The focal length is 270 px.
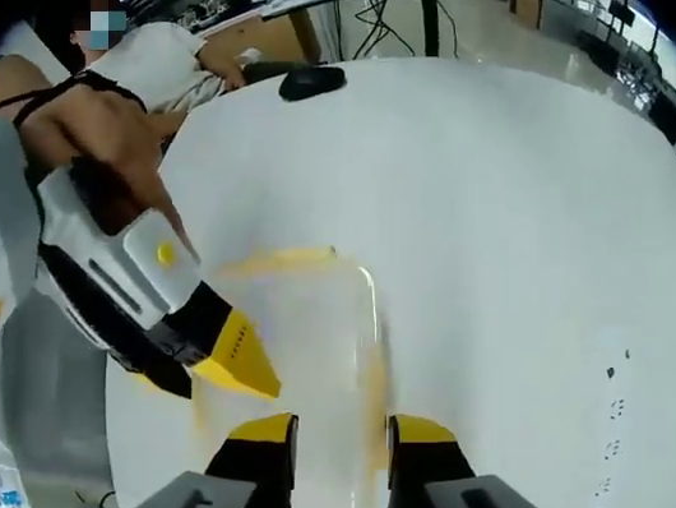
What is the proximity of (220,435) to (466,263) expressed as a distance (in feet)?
0.861

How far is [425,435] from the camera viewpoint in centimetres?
7.5

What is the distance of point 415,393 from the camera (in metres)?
0.171

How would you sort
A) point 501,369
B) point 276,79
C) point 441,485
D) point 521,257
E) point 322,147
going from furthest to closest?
point 276,79, point 322,147, point 521,257, point 501,369, point 441,485

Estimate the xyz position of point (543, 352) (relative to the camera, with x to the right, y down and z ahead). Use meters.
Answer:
(0.167, 0.074, 0.159)

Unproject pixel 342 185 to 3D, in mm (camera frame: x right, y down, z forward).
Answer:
(4, -67, 259)

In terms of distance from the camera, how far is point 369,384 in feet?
0.594

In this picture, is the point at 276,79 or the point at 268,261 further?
the point at 276,79

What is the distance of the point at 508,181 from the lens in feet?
0.745

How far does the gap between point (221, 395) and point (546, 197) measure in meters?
0.370

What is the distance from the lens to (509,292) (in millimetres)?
186

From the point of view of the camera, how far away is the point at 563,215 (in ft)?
0.659

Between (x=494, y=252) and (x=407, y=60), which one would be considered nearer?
(x=494, y=252)

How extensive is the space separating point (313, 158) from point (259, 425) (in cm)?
26.4

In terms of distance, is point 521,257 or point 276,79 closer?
point 521,257

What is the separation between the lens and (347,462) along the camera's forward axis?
0.518 ft

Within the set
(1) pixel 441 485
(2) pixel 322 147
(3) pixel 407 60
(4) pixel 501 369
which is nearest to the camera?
(1) pixel 441 485

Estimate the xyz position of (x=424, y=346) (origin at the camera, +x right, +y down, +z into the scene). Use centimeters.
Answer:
(6.5, 6.8, 18.5)

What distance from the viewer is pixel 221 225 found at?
274mm

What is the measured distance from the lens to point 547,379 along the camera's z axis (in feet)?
0.489

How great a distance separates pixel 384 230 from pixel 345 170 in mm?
82

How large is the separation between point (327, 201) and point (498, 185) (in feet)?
0.562

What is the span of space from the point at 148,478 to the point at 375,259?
1.169ft
